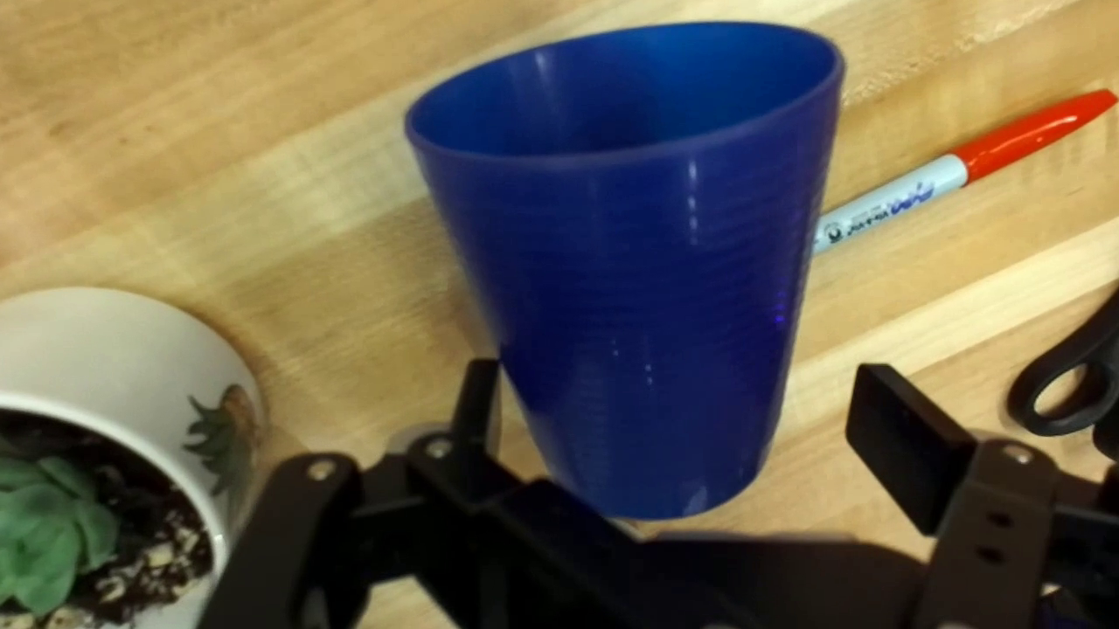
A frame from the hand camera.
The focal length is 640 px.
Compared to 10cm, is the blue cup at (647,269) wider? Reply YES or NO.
NO
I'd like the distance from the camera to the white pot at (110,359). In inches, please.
~5.3in
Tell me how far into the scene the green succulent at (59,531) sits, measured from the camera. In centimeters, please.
~13.5cm
